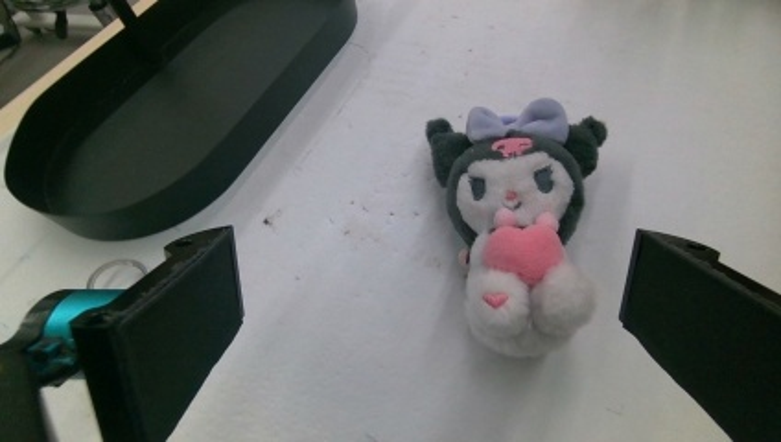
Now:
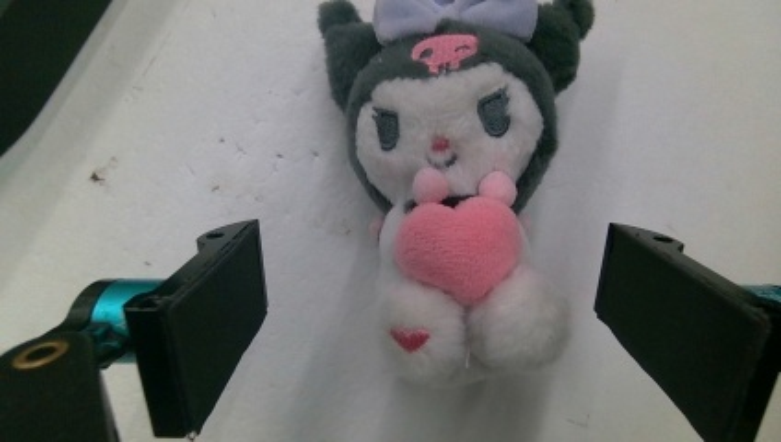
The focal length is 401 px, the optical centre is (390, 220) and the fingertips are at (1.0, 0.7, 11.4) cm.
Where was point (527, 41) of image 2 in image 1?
[563, 144]
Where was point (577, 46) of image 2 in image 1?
[596, 149]
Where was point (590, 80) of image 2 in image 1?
[610, 176]
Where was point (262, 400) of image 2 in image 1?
[373, 377]
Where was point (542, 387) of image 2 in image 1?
[582, 382]
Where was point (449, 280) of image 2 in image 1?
[519, 265]
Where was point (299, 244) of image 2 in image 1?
[404, 271]
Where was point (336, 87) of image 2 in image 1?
[438, 169]
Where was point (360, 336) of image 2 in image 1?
[446, 335]
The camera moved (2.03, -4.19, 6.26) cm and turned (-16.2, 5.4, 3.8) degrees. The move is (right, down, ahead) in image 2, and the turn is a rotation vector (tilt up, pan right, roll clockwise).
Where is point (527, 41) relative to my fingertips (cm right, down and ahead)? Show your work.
In image 1: (563, 144)
Lens distortion: small
With the camera's turn undone = (563, 144) rotated by (16.2, -5.4, -3.8) degrees = (525, 10)
Disparity in y = 10 - 41 = -31 px
Pixels from centre = 10 - 220 = -210 px
Depth = (focal length * move down - pixels from centre * move ahead) / disparity = (401 * (-4.19) - (-210) * 6.26) / (-31) = (-1680.19 - (-1314.6)) / (-31) = -365.59 / (-31) = 11.8 cm
Right of the camera = (x - centre x) * depth / focal length = (527 - 390) * 11.8 / 401 = 4.0 cm
Down from the camera = (y - centre y) * depth / focal length = (41 - 220) * 11.8 / 401 = -5.3 cm
Offset = (right, down, depth) - fingertips = (4.0, -5.3, 11.8) - (1.0, 0.7, 11.4) = (3.0, -6.0, 0.4) cm
Between the fingers? no
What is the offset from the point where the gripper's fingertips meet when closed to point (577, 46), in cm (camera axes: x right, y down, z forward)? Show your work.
In image 1: (596, 149)
Lens distortion: small
With the camera's turn undone = (596, 149) rotated by (16.2, -5.4, -3.8) degrees = (559, 15)
Disparity in y = 15 - 46 = -31 px
Pixels from centre = 15 - 220 = -205 px
Depth = (focal length * move down - pixels from centre * move ahead) / disparity = (401 * (-4.19) - (-205) * 6.26) / (-31) = (-1680.19 - (-1283.3)) / (-31) = -396.89 / (-31) = 12.8 cm
Right of the camera = (x - centre x) * depth / focal length = (577 - 390) * 12.8 / 401 = 6.0 cm
Down from the camera = (y - centre y) * depth / focal length = (46 - 220) * 12.8 / 401 = -5.6 cm
Offset = (right, down, depth) - fingertips = (6.0, -5.6, 12.8) - (1.0, 0.7, 11.4) = (5.0, -6.3, 1.4) cm
Between the fingers? no
